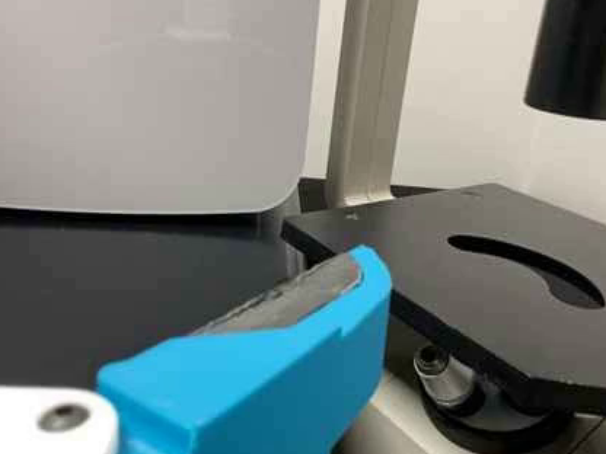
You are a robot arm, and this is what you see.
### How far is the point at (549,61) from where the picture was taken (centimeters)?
27.9 centimeters

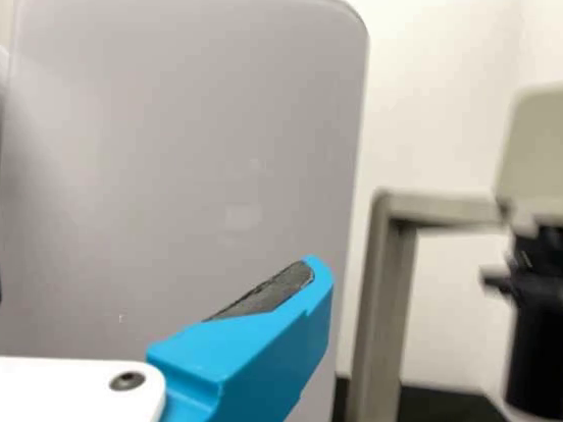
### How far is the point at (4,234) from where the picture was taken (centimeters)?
34.6 centimeters

